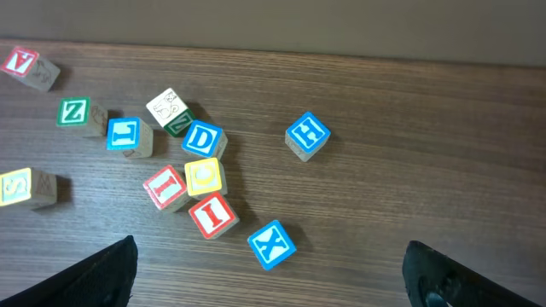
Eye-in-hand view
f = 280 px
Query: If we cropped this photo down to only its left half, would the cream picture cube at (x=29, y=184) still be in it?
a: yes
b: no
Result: a
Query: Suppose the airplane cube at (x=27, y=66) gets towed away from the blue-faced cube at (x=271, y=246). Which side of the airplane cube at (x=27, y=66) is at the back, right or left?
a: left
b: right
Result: b
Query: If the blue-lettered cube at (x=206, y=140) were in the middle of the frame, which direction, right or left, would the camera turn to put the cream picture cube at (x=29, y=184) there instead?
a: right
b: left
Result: b
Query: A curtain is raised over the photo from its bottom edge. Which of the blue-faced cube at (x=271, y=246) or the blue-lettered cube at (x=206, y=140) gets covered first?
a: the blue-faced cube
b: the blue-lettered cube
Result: a
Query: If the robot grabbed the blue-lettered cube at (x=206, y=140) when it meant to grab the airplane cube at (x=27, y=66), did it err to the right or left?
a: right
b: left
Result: a
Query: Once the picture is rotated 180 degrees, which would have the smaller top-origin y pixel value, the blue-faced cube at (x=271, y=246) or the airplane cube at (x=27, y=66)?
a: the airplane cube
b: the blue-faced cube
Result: b
